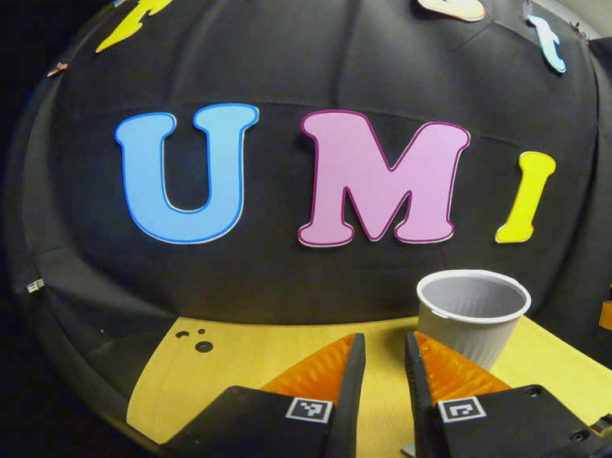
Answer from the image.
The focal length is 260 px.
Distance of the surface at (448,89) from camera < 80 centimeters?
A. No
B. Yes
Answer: B. Yes
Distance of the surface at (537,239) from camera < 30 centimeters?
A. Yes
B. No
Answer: B. No
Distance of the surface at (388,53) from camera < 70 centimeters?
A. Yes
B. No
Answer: A. Yes
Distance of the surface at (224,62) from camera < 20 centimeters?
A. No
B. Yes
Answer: A. No
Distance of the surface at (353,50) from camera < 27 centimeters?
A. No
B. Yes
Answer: A. No
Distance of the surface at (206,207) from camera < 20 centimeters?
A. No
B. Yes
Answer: A. No
